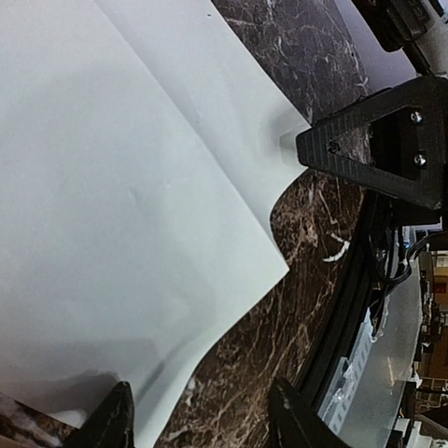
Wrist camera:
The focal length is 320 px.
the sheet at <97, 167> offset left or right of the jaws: 3 centimeters left
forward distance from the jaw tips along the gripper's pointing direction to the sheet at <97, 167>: 3 centimeters
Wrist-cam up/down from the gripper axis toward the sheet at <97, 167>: Up
